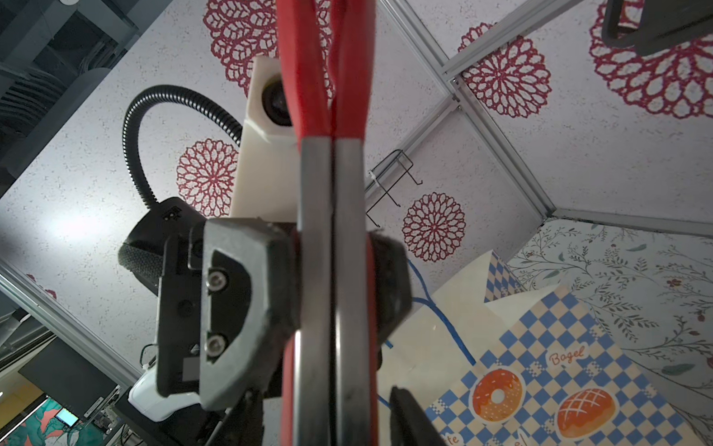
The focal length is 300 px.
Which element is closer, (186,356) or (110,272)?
(186,356)

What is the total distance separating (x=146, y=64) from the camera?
2.054 feet

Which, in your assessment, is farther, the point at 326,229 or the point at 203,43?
the point at 203,43

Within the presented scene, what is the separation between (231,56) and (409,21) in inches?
15.94

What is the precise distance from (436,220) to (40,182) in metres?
0.931

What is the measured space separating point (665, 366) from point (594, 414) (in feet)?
0.789

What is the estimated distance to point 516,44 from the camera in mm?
574

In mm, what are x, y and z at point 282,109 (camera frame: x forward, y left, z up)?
(144, 36, 51)

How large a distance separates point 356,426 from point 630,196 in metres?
0.768

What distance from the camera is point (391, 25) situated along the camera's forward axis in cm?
72.0

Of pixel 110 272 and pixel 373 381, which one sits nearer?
pixel 373 381

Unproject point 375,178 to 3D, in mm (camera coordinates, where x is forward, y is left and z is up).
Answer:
(740, -43, 99)

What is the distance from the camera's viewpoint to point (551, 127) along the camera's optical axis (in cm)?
65.4

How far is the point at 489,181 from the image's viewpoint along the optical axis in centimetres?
82.9

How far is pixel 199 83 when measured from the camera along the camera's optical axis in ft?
2.142

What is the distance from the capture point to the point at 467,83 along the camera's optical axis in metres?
0.746

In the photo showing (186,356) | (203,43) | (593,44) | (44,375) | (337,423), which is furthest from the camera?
(44,375)

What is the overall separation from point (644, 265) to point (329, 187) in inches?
26.59

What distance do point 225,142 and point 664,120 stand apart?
76.9 centimetres

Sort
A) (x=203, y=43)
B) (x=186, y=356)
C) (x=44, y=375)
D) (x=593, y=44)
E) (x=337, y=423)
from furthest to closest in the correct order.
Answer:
(x=44, y=375) > (x=203, y=43) > (x=593, y=44) > (x=186, y=356) > (x=337, y=423)

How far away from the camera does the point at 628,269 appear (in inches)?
22.10

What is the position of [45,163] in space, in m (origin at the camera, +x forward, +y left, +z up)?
(0.606, 0.686, 0.122)

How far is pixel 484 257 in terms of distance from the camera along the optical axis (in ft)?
1.222
